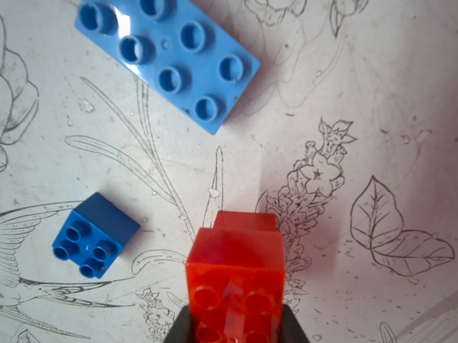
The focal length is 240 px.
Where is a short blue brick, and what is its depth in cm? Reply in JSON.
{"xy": [94, 235], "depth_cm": 12.7}
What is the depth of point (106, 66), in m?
0.111
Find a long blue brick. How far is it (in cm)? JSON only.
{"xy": [165, 49], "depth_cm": 8.7}
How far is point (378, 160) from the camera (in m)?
0.113
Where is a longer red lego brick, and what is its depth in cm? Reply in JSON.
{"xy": [234, 269], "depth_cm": 7.5}
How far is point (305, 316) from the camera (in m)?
0.158
